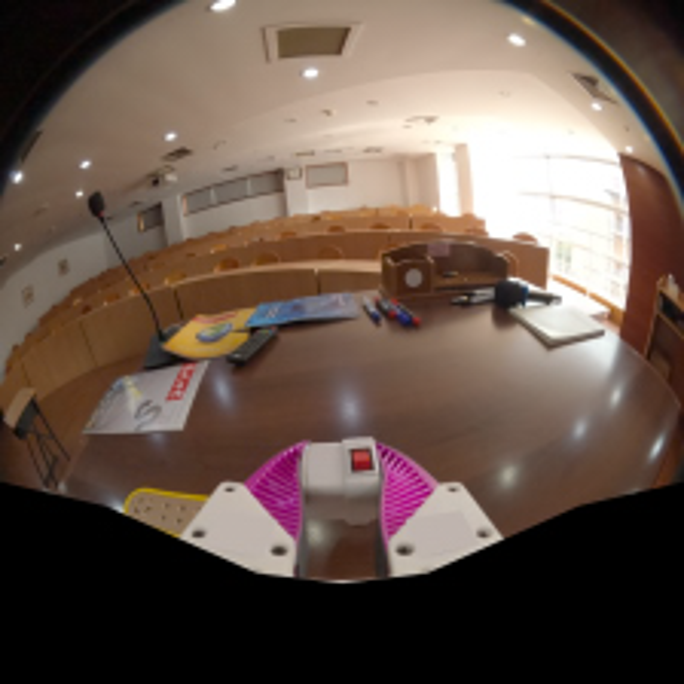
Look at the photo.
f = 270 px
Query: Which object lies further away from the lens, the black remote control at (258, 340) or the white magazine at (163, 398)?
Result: the black remote control
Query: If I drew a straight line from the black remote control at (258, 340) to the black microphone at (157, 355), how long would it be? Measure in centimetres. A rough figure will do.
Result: 26 centimeters
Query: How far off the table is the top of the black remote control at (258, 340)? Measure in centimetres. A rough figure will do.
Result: 2 centimeters
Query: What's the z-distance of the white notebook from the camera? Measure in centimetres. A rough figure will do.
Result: 48 centimeters
